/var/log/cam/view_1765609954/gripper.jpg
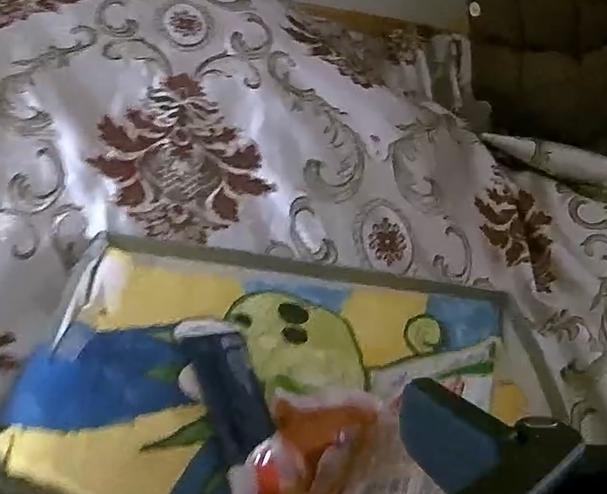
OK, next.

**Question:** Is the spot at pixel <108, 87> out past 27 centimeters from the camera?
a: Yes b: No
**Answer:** a

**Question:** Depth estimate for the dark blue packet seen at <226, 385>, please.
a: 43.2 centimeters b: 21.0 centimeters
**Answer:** a

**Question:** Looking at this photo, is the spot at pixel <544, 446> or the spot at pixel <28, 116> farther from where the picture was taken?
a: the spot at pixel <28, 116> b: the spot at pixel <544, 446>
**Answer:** a

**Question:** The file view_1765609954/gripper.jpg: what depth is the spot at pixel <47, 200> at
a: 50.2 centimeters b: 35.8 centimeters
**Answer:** a

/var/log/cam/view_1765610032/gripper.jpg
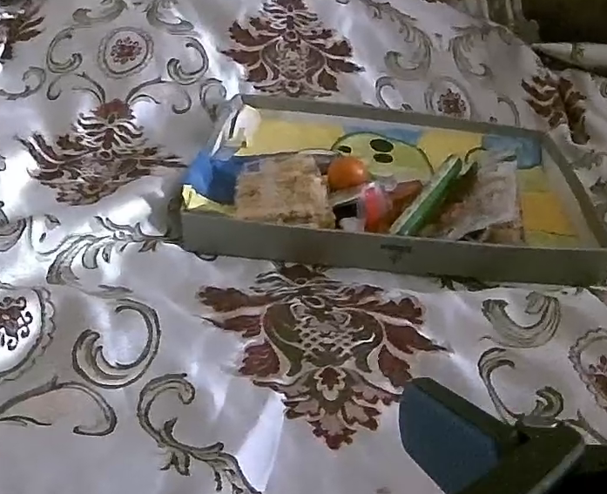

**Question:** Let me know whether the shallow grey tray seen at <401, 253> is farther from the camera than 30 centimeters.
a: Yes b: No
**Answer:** a

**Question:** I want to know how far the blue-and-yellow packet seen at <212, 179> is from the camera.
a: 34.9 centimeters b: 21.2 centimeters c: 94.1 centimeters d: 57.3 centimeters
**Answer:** d

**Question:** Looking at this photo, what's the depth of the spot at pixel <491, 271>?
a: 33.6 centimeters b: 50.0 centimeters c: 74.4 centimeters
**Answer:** b

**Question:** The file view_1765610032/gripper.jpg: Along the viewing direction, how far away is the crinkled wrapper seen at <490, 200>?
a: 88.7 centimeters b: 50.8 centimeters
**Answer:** b

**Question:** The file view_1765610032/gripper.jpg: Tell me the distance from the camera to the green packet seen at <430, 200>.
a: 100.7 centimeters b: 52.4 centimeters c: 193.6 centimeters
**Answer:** b

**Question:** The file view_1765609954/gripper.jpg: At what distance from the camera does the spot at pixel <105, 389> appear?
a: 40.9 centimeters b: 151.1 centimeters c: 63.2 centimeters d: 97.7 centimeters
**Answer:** a

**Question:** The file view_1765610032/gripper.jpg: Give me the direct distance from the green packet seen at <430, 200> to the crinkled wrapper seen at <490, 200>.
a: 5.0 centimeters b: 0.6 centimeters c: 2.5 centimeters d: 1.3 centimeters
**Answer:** a

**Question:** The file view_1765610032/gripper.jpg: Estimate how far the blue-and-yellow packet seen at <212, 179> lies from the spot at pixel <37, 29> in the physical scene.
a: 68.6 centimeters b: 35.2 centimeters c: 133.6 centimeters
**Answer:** b

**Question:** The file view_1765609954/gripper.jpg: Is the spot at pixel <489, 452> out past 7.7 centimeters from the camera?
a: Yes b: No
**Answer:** a

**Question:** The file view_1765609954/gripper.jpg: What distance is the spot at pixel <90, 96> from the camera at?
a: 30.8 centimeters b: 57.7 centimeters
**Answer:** b

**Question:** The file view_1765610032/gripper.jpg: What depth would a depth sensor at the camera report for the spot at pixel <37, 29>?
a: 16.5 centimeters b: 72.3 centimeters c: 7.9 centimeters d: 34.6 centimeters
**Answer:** b

